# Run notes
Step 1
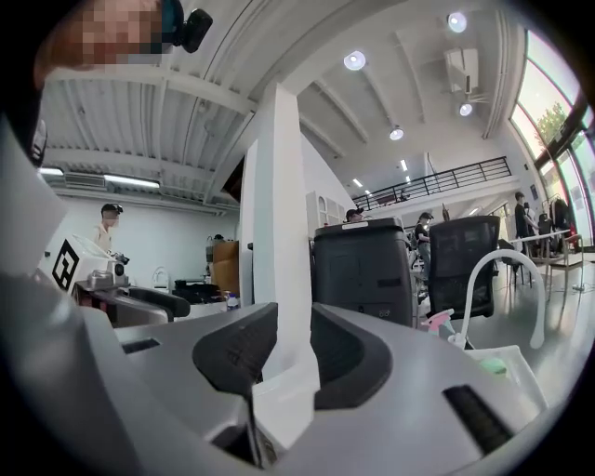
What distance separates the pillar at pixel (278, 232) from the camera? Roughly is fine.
Its depth is about 0.6 metres.
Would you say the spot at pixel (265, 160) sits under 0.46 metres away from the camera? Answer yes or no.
no
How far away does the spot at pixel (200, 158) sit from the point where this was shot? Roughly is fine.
I'd estimate 2.0 metres.
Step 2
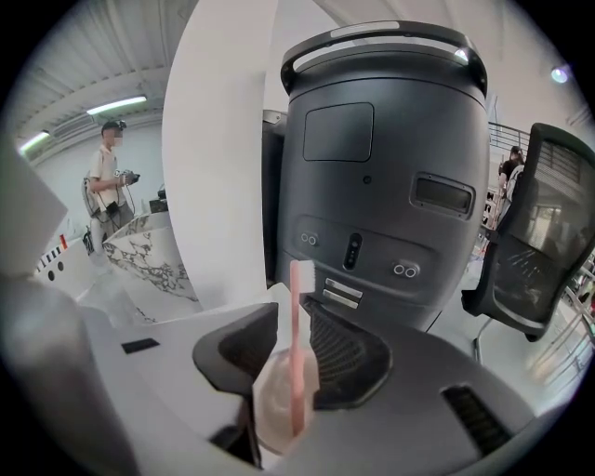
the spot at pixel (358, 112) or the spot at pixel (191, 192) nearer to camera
the spot at pixel (358, 112)
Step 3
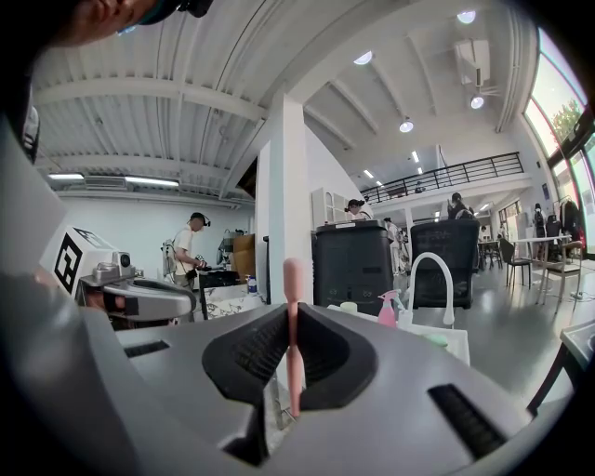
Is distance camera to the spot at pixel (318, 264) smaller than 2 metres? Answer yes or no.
yes
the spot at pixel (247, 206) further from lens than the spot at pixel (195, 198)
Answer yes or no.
yes
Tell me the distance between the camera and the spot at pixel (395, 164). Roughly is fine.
The depth is 5.0 metres.
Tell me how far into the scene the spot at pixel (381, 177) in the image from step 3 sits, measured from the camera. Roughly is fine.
It's roughly 5.7 metres from the lens.
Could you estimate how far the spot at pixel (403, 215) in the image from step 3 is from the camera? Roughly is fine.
It's roughly 4.7 metres from the lens.
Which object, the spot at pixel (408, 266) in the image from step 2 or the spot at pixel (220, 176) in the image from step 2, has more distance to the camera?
the spot at pixel (220, 176) in the image from step 2
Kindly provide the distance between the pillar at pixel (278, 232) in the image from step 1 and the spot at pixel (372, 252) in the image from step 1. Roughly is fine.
0.5 metres or so.
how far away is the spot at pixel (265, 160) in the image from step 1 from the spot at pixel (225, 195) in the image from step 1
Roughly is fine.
Estimated: 2.8 metres.
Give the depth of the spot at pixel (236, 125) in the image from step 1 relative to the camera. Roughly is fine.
1.5 metres or so.
